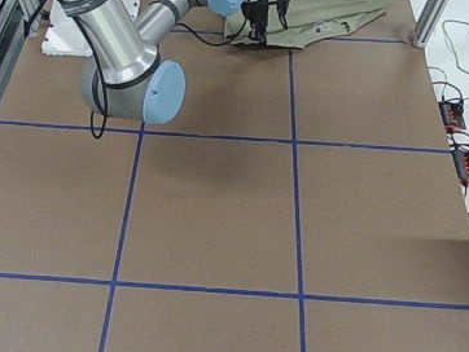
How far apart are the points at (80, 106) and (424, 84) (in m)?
0.965
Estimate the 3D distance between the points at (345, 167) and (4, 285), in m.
0.836
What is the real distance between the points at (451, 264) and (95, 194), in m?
0.824
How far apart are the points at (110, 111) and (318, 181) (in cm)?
55.6
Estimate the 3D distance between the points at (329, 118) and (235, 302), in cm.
56.9
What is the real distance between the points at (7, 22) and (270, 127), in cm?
194.1
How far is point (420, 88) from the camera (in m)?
1.346
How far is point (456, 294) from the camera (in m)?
1.009
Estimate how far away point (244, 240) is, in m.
1.085
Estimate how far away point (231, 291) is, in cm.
101.3
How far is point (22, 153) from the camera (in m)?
1.219
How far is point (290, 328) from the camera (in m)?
0.973
